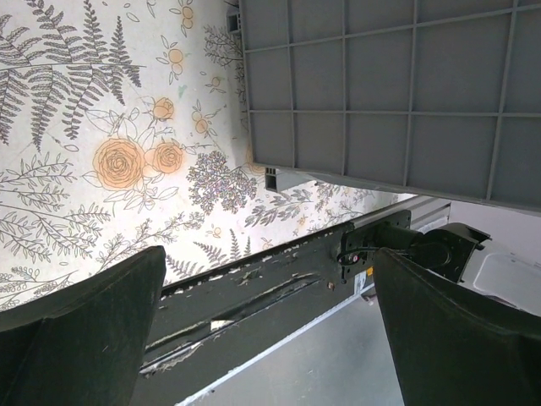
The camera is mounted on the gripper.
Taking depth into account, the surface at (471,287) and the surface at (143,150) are 16.9 in apart.
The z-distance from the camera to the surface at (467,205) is 30.8 in.
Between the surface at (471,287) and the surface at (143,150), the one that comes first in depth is the surface at (143,150).
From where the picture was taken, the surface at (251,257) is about 16.0 in away.
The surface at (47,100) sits 9.5 in from the camera.
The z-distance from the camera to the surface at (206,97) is 12.8 in.
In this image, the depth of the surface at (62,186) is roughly 10.1 in.
